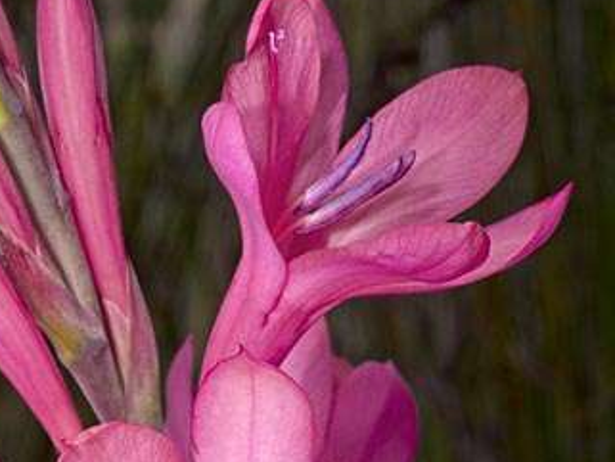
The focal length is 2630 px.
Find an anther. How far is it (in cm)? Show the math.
Pixel: (357, 194)
Opposite edges: (296, 231), (414, 158)
Span in the image = √((414 − 296)² + (231 − 158)²) = 139 px
True span ≈ 1.4 cm
Depth = focal length × true span / span in the image = 2630 × 1.4 / 139 = 26.5 cm
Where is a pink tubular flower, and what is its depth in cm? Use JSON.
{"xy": [92, 160], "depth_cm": 26.9}
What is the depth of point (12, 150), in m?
0.262
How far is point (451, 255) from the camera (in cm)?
25.0
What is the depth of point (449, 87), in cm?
27.7
